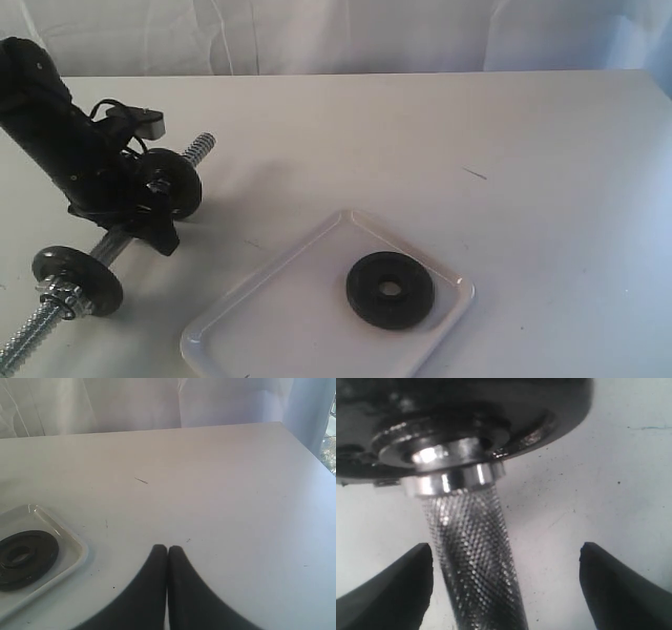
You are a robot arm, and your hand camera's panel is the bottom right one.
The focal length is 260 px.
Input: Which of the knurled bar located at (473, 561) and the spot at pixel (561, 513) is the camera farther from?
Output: the spot at pixel (561, 513)
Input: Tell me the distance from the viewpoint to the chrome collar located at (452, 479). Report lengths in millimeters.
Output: 70 millimeters
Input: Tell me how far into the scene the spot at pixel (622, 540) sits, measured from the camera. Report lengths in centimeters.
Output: 15.4 centimeters
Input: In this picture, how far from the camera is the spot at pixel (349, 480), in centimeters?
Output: 8.8 centimeters
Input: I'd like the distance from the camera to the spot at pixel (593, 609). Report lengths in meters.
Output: 0.096 meters
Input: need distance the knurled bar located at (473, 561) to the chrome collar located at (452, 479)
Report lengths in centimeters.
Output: 2.6 centimeters
